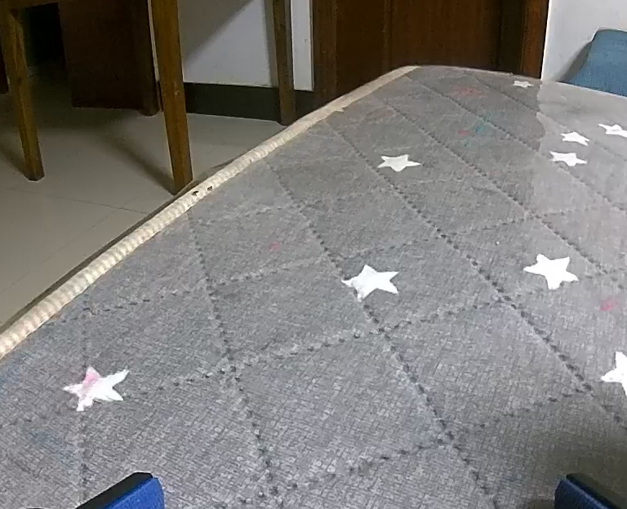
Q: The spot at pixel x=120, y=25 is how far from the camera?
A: 2.68m
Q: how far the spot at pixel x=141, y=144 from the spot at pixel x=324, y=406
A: 2.42m
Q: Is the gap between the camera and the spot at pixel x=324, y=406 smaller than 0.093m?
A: nope
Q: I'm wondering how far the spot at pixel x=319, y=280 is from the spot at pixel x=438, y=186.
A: 0.12m
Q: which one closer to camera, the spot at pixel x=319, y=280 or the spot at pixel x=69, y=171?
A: the spot at pixel x=319, y=280
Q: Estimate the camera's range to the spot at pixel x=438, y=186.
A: 0.34m
